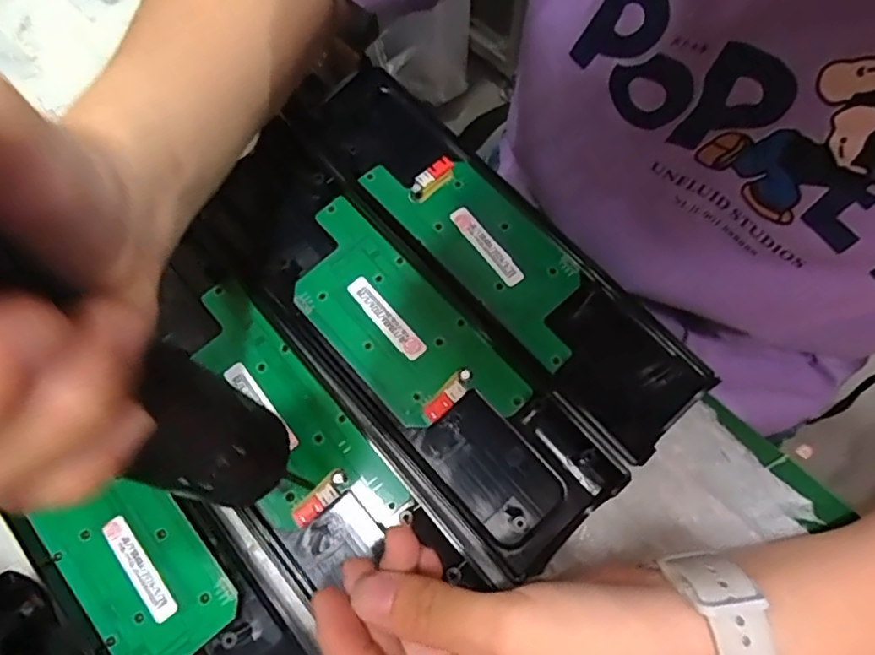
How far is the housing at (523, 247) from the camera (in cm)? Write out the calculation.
Endpoints: (326, 100), (673, 422)
Actual span ≈ 24.0 cm
Apparent span = √((673 − 326)² + (422 − 100)²) = 473 px
Focal length ≈ 590 px
Distance = focal length × actual span / apparent span = 590 × 24.0 / 473 = 29.9 cm
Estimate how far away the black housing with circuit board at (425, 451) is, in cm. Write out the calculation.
Endpoints: (229, 175), (559, 546)
Actual span ≈ 23.6 cm
Apparent span = √((559 − 229)² + (546 − 175)²) = 497 px
Distance = focal length × actual span / apparent span = 590 × 23.6 / 497 = 28.0 cm
